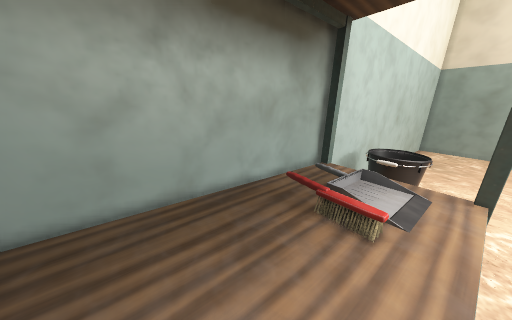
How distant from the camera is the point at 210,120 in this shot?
564 millimetres

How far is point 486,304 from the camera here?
0.497m

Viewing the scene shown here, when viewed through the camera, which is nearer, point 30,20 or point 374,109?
point 30,20

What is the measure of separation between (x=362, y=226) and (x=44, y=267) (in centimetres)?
60.0

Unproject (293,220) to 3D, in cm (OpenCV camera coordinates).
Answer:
(9.3, 15.0, 45.9)

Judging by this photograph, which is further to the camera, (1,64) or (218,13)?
(218,13)

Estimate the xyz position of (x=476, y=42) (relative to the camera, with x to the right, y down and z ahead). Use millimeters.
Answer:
(2265, -1207, 1906)

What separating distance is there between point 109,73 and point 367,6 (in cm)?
87.4

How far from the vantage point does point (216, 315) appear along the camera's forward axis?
0.247m

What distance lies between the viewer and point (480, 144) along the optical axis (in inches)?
78.20

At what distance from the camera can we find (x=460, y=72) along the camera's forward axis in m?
2.020

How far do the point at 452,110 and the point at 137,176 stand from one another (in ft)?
10.096

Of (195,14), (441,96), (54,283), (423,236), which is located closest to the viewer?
(54,283)

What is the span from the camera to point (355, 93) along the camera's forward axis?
3.484 feet

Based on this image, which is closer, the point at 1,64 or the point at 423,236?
the point at 1,64

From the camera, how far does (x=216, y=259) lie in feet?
1.106

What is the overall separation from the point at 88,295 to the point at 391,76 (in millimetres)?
1780

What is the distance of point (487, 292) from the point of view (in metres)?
0.531

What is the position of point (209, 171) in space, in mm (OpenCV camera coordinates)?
(-151, 37, 603)

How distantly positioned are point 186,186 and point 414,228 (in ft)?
1.993

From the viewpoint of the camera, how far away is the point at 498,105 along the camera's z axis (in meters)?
1.858

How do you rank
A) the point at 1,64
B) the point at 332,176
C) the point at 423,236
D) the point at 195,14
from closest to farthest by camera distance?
the point at 1,64
the point at 423,236
the point at 195,14
the point at 332,176

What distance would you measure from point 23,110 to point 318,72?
35.44 inches
